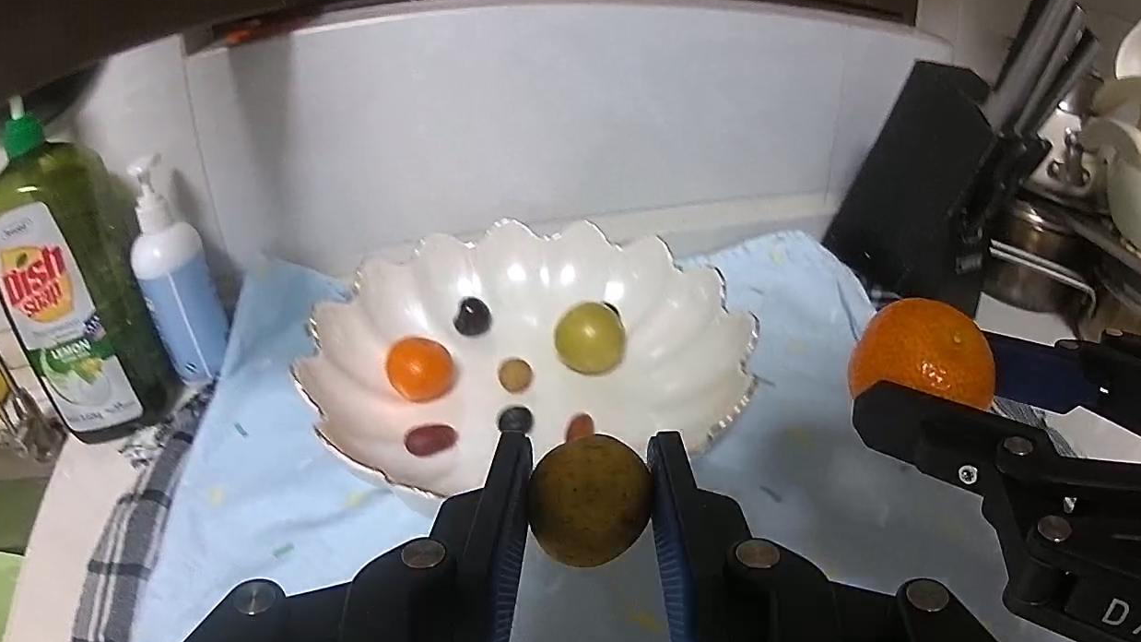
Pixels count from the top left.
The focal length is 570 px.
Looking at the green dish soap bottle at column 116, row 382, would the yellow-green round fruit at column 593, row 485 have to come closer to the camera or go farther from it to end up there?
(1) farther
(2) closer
(1)
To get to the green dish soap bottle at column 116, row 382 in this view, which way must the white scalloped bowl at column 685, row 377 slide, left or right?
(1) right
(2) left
(2)
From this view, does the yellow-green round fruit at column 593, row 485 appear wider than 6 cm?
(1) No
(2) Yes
(1)
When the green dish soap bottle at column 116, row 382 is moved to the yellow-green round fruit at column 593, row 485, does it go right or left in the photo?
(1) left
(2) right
(2)
